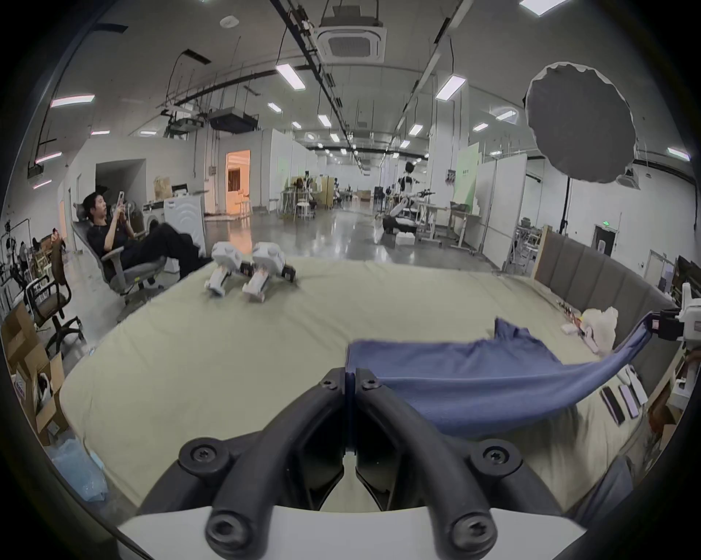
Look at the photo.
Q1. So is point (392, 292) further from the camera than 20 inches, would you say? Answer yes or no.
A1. yes

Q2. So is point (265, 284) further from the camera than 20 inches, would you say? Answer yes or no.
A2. yes

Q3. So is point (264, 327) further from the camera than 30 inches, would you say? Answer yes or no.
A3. no

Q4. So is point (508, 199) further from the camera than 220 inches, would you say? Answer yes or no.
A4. no

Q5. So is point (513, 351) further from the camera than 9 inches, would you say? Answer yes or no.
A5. yes

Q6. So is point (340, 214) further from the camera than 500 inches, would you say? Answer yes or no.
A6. no

